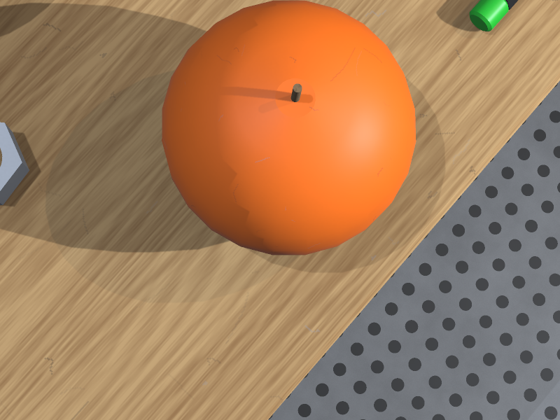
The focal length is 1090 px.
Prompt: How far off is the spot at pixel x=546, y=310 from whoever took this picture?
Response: 110.0 centimeters.

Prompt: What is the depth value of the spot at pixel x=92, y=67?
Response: 38.1 centimeters.

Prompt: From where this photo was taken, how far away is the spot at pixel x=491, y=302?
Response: 109.8 centimeters.

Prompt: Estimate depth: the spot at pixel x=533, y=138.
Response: 112.8 centimeters.

